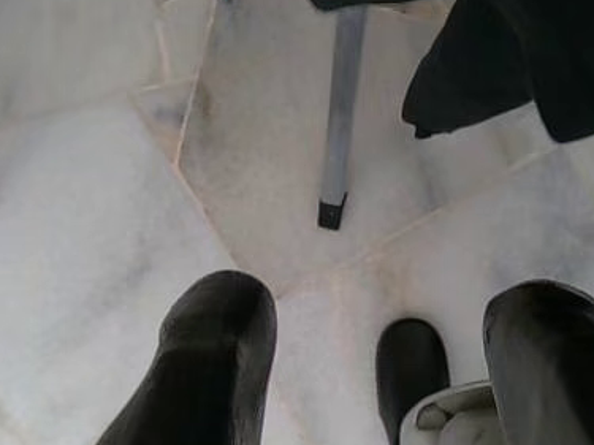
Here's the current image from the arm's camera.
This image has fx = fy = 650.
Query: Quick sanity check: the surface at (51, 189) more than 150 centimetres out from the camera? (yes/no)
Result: No.
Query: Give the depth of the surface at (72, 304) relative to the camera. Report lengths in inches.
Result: 25.9 inches.
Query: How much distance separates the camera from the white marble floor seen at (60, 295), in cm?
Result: 65.9 centimetres.
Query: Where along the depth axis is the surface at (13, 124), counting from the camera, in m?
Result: 0.681 metres.
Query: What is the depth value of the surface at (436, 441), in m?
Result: 0.306 metres.
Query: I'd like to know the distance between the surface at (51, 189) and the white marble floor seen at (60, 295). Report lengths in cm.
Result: 10.8 centimetres.
